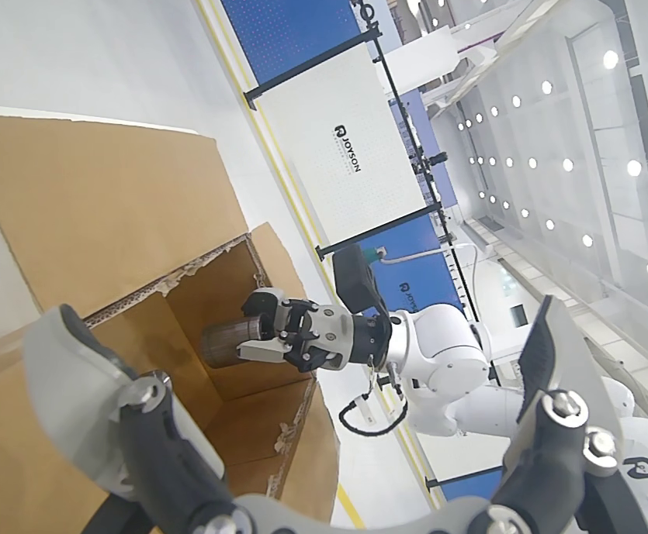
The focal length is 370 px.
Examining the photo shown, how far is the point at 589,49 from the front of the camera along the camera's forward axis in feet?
16.575

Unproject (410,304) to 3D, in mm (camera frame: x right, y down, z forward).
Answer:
(765, 338, 3253)

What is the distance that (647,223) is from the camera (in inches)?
194.08

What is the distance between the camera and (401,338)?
408mm

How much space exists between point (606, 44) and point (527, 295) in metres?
4.273

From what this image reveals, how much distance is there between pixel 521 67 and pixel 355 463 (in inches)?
287.66

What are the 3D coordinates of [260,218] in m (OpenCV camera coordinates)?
(-0.423, -0.326, 2.573)

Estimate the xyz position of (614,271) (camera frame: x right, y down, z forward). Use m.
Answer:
(4.915, 0.060, 5.742)

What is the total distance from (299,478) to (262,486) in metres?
0.049

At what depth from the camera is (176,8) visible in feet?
8.158

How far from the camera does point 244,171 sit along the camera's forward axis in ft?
8.600

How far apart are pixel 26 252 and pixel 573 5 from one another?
726.9cm

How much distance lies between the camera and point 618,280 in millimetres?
5715

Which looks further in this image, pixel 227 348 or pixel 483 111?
pixel 483 111

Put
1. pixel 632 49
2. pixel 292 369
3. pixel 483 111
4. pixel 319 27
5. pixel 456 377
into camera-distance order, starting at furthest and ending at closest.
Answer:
pixel 483 111, pixel 632 49, pixel 319 27, pixel 292 369, pixel 456 377

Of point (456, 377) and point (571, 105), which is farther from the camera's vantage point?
point (571, 105)

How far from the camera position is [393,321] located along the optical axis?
425 mm

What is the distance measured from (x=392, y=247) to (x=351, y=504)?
196.6 cm

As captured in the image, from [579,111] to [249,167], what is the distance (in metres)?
5.637

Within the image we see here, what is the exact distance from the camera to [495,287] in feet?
22.737

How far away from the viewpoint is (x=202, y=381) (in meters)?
0.545

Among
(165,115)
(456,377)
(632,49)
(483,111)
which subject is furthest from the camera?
(483,111)

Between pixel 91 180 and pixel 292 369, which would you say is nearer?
pixel 91 180
